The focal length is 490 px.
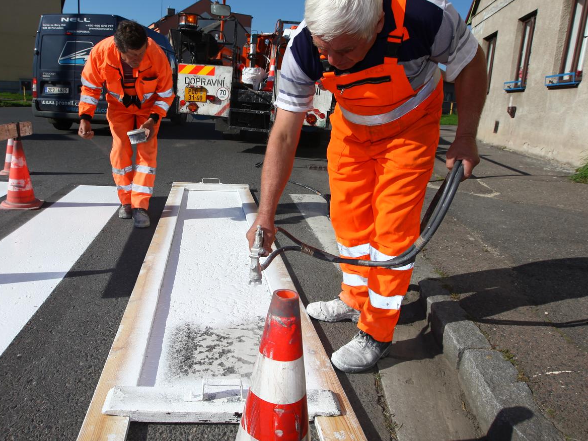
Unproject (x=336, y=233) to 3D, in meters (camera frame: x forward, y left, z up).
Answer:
(2.76, -0.23, -0.07)

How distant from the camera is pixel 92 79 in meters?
4.38

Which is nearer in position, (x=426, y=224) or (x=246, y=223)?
(x=426, y=224)

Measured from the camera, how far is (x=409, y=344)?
287 cm

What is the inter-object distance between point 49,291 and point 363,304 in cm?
193

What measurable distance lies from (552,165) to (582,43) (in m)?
2.28

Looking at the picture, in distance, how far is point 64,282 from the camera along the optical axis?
3.10 meters

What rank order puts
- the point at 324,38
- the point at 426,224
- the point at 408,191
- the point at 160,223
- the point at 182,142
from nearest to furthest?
the point at 324,38 → the point at 408,191 → the point at 426,224 → the point at 160,223 → the point at 182,142

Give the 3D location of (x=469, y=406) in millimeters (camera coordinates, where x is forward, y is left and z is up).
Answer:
(2329, -783, -833)

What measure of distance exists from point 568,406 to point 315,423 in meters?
1.05

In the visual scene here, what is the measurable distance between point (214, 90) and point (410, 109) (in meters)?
7.71

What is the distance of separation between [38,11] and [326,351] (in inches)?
1607

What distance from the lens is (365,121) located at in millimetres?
2426

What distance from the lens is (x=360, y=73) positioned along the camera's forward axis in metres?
2.27

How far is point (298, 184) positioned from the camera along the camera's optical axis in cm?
650

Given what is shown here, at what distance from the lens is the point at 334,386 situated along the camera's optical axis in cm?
222

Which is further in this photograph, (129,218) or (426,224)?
(129,218)

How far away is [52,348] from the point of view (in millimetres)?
2371

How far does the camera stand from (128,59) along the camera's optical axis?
4233 mm

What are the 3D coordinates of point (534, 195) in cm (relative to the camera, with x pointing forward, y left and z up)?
(615, -285, 32)

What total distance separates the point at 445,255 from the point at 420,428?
1.92 metres

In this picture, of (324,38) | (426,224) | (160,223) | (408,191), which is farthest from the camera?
(160,223)

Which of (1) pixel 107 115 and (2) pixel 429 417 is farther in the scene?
(1) pixel 107 115
